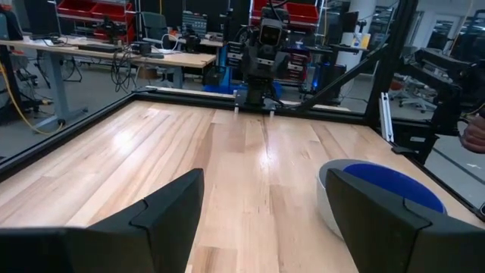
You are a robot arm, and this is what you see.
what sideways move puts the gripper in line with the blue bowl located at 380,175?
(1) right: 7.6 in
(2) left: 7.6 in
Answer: (1) right: 7.6 in
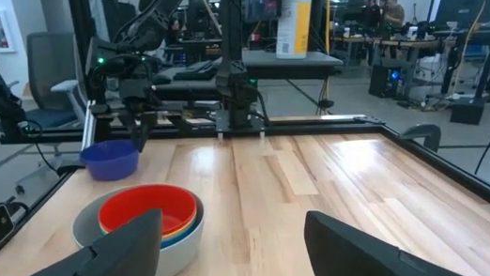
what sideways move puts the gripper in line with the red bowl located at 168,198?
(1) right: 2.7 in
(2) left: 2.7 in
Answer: (2) left: 2.7 in
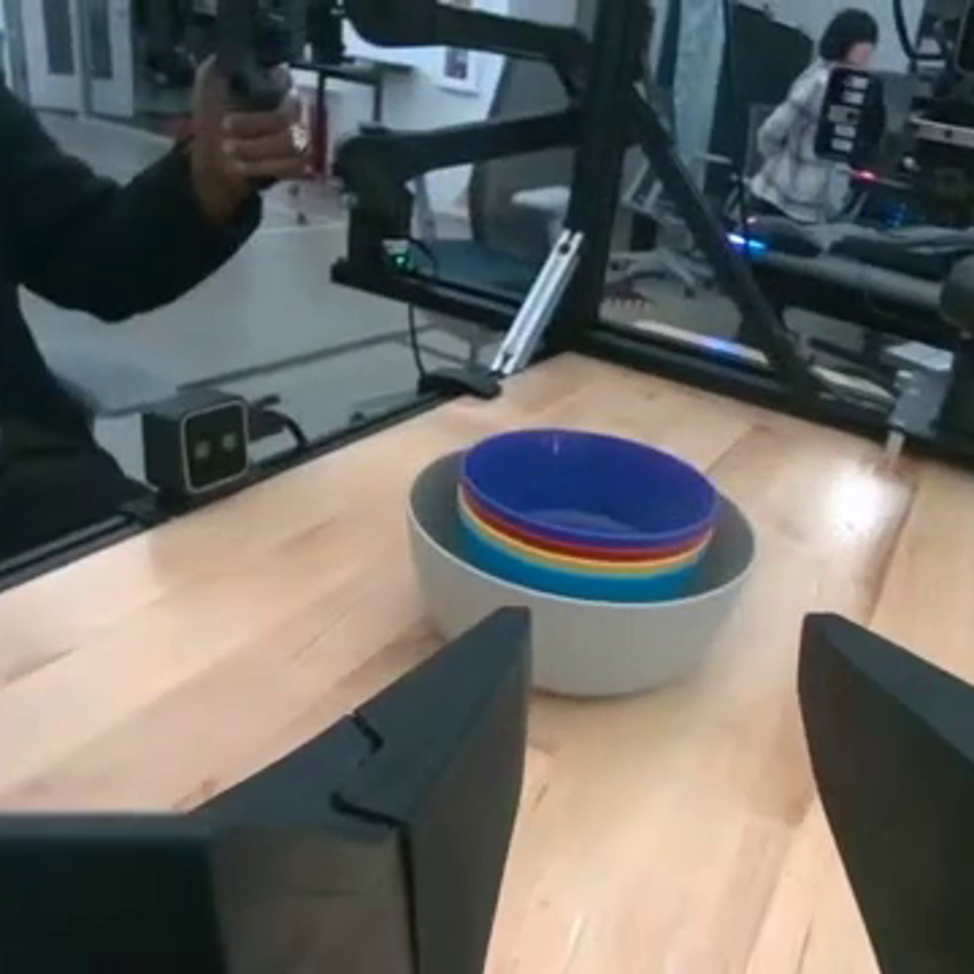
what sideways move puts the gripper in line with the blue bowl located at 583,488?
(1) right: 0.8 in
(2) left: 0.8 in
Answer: (2) left: 0.8 in
